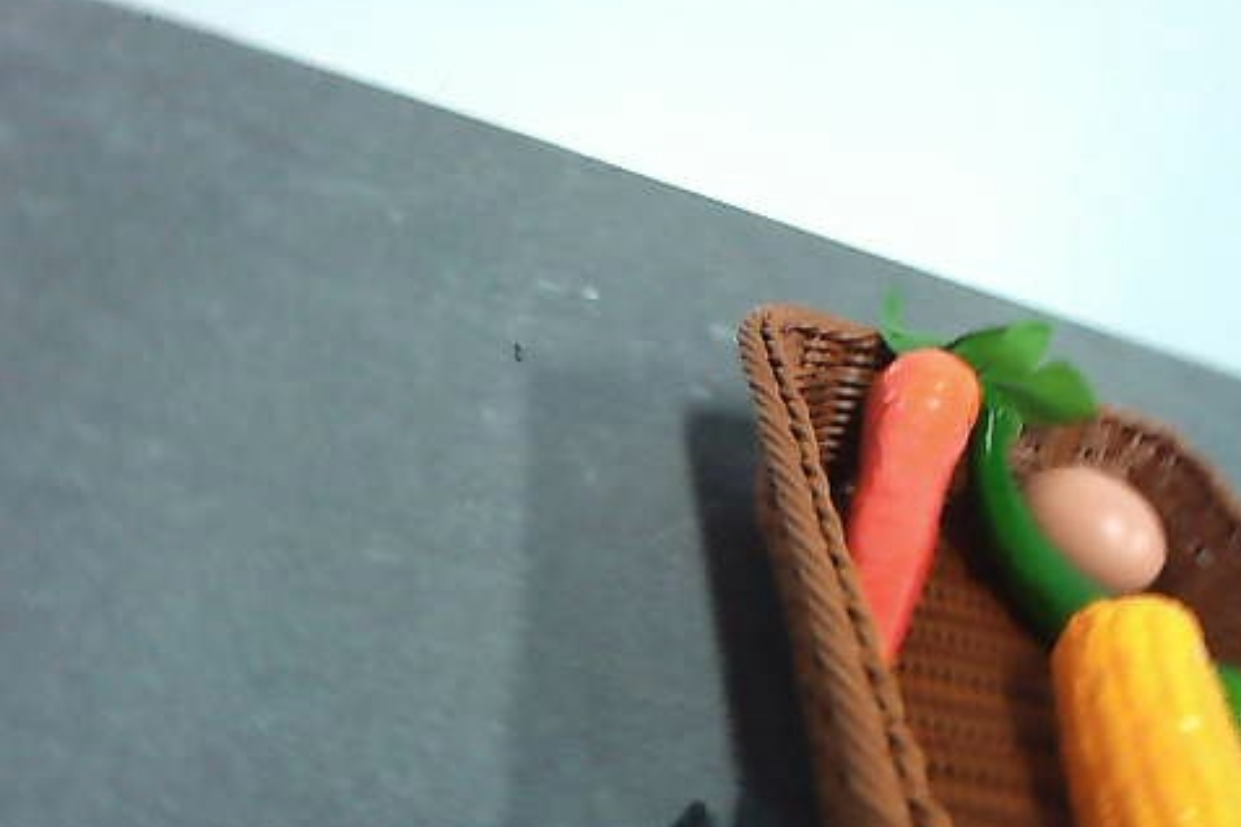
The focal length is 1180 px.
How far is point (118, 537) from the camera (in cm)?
30.6
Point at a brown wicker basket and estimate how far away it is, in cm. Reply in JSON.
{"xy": [841, 708], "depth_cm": 25.4}
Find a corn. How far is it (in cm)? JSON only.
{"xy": [1179, 807], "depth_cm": 28.5}
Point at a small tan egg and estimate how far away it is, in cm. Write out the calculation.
Pixel: (1094, 524)
Opposite edges: (1046, 468), (1156, 578)
Size in the image = √((1156 − 1046)² + (578 − 468)²) = 156 px
Real size ≈ 5.7 cm
Distance = focal length × real size ÷ size in the image = 1180 × 5.7 ÷ 156 = 43.1 cm
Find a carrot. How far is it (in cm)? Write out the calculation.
Pixel: (906, 477)
Opposite edges: (856, 488), (941, 514)
Size in the image = √((941 − 856)² + (514 − 488)²) = 89 px
Real size ≈ 3.0 cm
Distance = focal length × real size ÷ size in the image = 1180 × 3.0 ÷ 89 = 39.8 cm
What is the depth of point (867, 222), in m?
0.753
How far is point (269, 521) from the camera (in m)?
0.333
